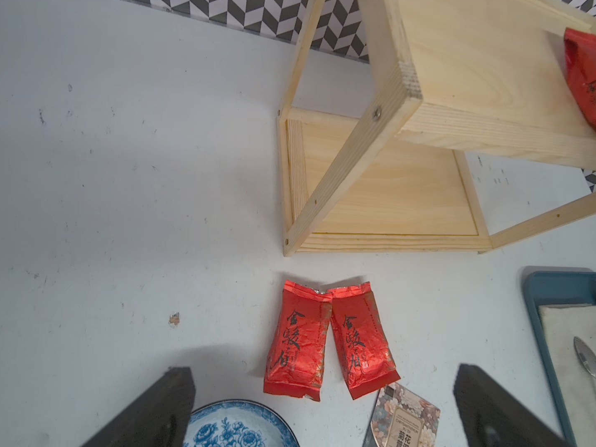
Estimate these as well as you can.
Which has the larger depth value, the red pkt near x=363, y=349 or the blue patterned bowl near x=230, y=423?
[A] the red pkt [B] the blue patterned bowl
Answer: [A] the red pkt
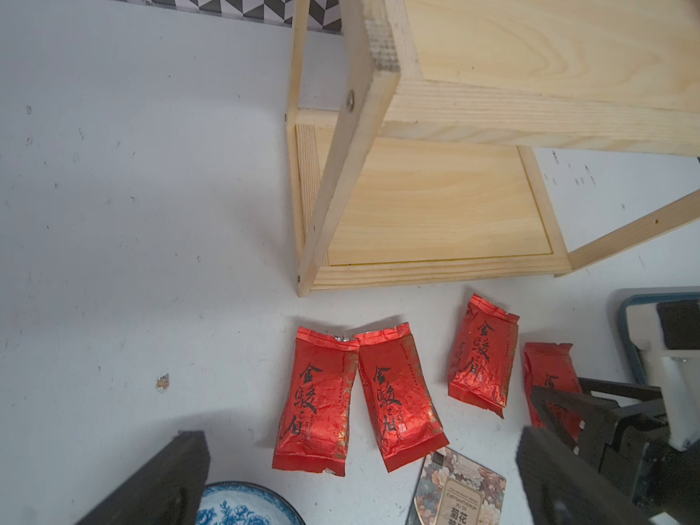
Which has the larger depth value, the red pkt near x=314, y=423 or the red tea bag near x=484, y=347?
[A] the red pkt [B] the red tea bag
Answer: [B] the red tea bag
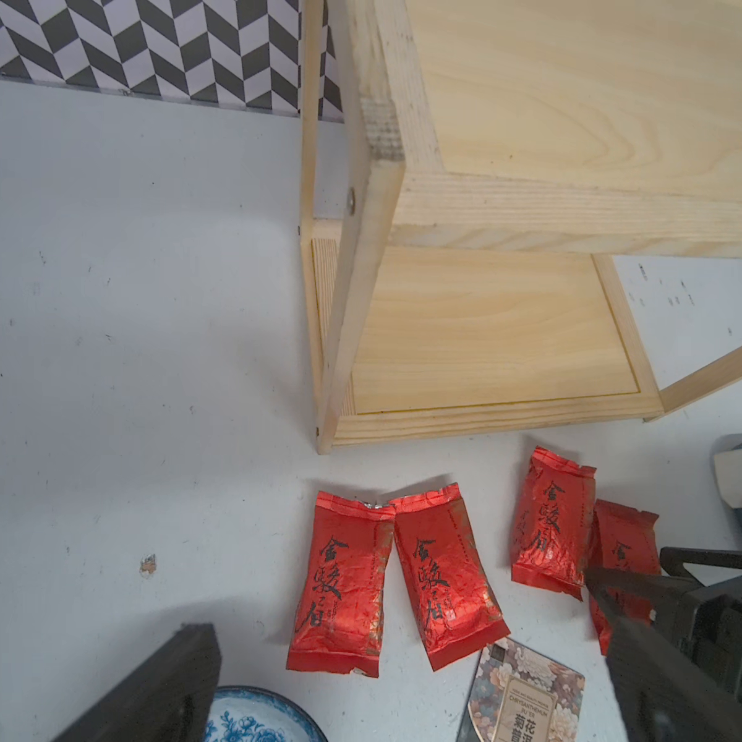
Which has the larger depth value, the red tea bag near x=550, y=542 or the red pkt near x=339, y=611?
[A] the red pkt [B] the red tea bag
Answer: [B] the red tea bag
